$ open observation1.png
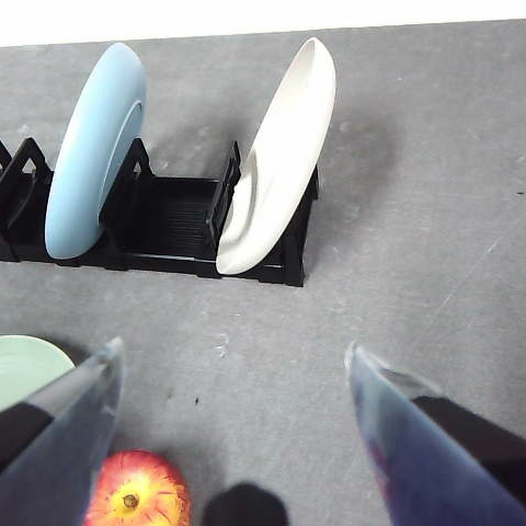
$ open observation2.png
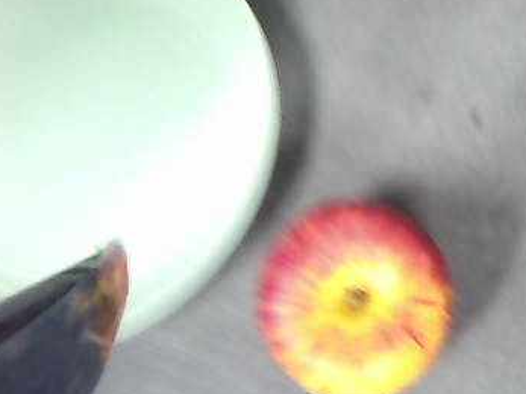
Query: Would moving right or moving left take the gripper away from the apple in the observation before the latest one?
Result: right
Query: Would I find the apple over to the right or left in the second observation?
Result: right
